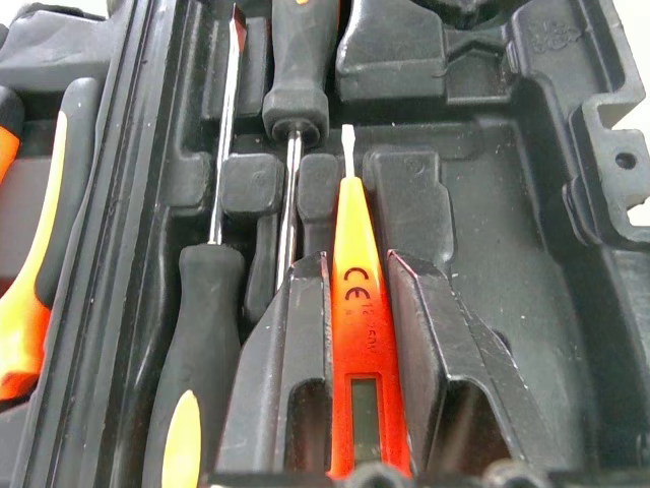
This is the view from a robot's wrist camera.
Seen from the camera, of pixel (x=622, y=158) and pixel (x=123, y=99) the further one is pixel (x=123, y=99).
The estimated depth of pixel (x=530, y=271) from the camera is 12.0 centimeters.
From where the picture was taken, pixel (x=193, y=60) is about 13.8 centimeters away.
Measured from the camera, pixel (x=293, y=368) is 6.2 centimeters away.
